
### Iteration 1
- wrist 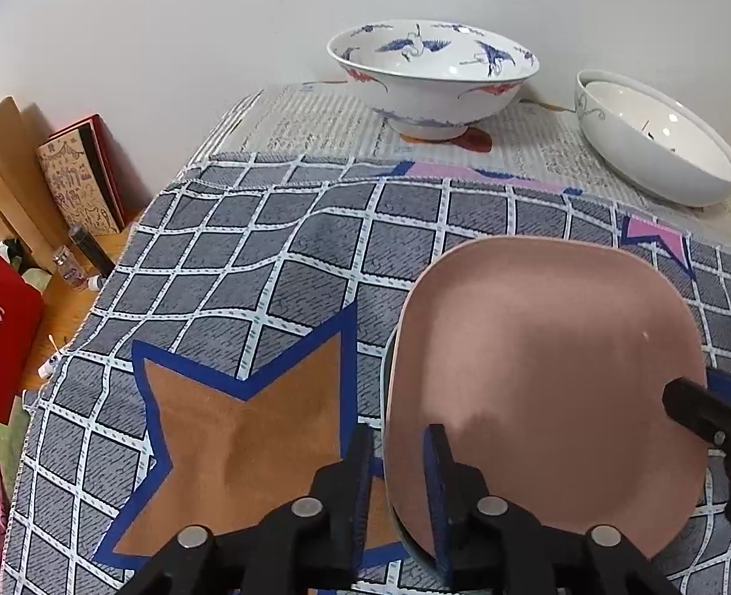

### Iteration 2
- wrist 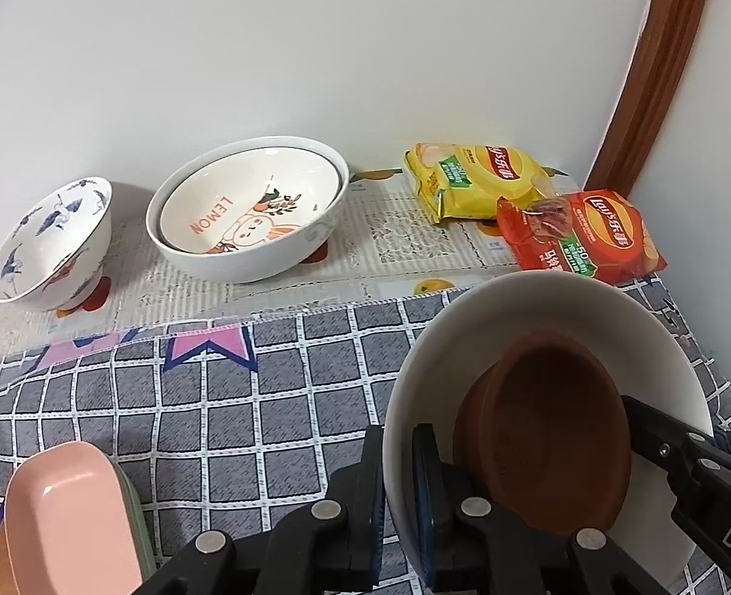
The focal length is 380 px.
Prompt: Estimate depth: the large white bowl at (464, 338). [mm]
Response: About 120 mm.

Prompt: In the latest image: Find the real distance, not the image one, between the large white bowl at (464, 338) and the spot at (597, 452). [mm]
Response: About 65 mm.

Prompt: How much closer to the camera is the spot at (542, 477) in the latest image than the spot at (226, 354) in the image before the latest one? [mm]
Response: 63 mm.

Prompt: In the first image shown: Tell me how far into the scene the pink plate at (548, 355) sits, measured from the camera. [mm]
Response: About 141 mm.

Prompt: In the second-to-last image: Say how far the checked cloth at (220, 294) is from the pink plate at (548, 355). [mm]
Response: About 170 mm.

